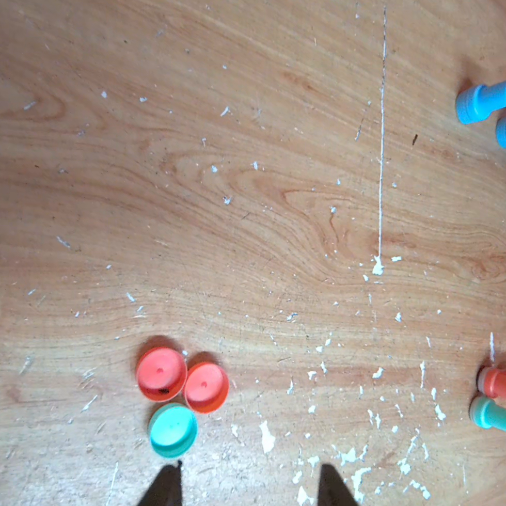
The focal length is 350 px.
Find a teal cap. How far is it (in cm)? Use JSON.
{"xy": [171, 429], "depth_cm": 19.1}
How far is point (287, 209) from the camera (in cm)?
22.4
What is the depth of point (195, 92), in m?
0.192
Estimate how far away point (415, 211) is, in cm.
28.0
